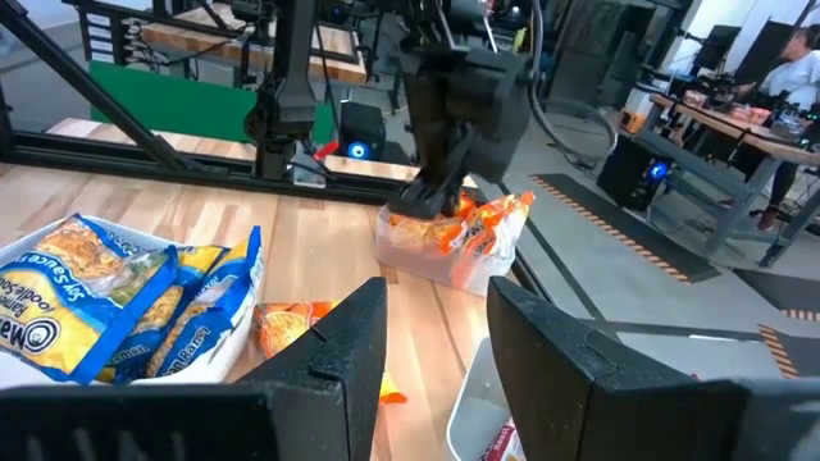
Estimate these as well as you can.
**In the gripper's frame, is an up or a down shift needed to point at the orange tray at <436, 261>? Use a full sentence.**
To aim directly at the orange tray at <436, 261>, the end effector must shift, in its own frame, down.

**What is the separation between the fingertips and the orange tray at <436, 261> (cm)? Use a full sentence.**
Measured from the fingertips, the orange tray at <436, 261> is 44.3 cm away.

